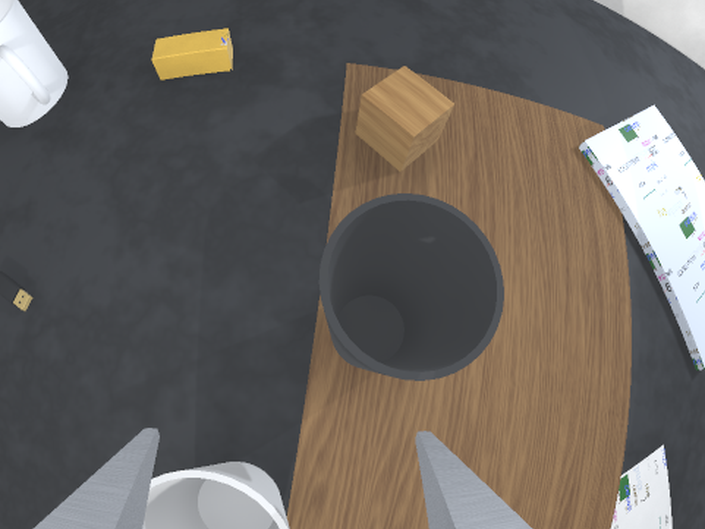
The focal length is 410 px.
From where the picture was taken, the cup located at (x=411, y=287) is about twenty-two centimetres away.
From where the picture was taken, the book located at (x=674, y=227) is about thirty centimetres away.
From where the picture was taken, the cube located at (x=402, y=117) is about twenty-five centimetres away.
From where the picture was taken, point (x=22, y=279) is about twenty-four centimetres away.
